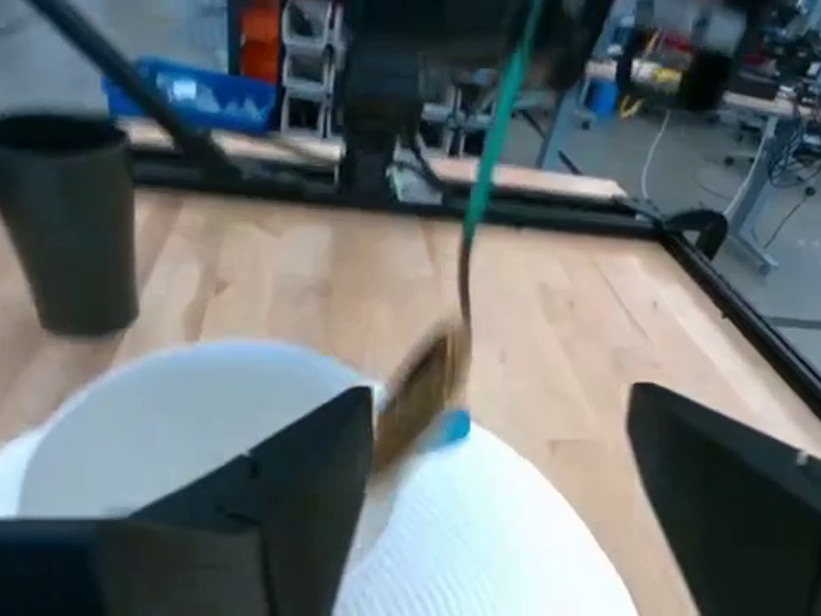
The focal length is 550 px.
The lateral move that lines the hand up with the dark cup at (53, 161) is 216mm left.
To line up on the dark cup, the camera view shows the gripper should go up.
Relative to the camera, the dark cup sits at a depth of 288mm.
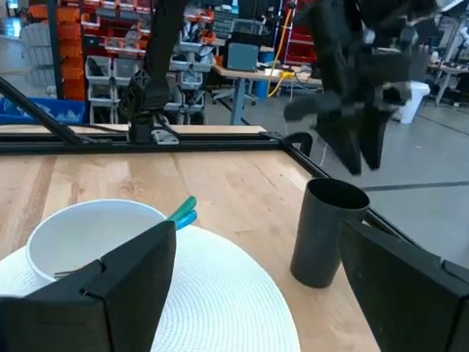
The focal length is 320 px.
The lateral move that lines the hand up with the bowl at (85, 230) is 183mm left.
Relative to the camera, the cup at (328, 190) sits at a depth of 411mm.
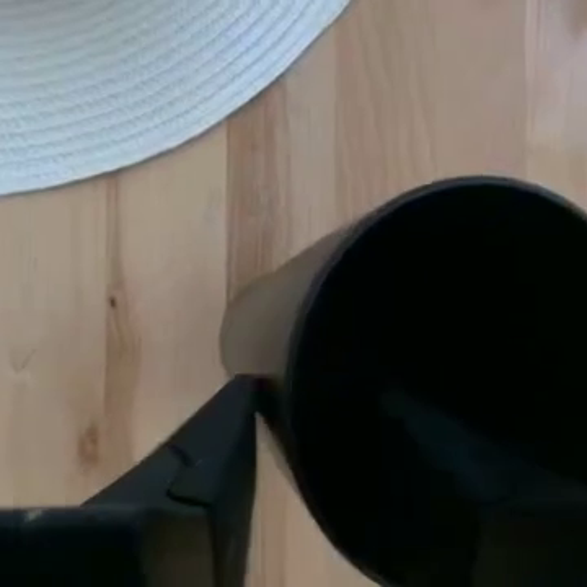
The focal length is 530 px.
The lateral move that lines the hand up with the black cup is 47mm right.
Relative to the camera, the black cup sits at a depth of 153mm.
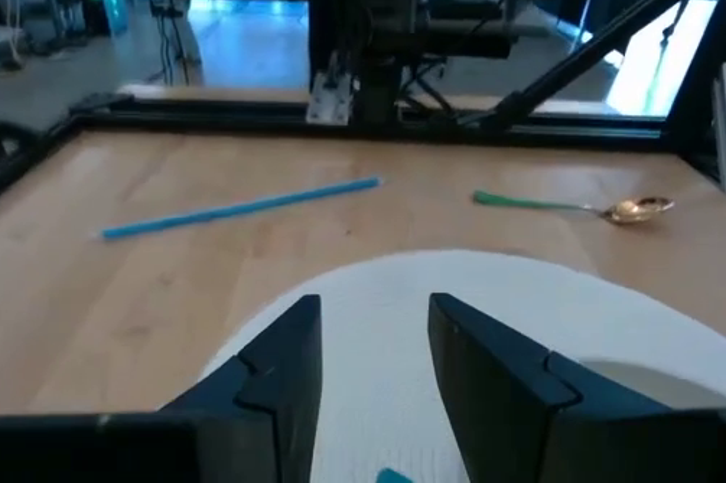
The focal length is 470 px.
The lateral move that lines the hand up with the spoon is 263mm right.
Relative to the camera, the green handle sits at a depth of 451mm.
